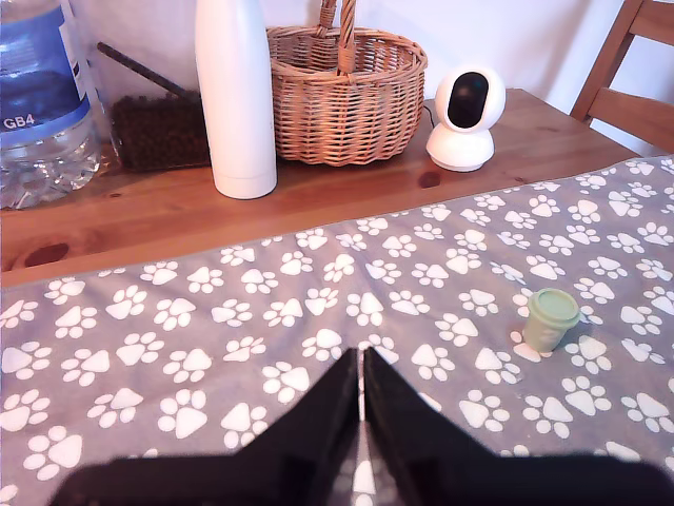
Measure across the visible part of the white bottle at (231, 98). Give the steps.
Physical span ≈ 6.6 cm
Endpoints: (202, 100), (272, 96)
Span in pixels = √((272 - 202)² + (100 - 96)²) = 70 px
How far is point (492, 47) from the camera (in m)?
0.739
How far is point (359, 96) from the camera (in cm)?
50.2
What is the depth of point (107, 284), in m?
0.405
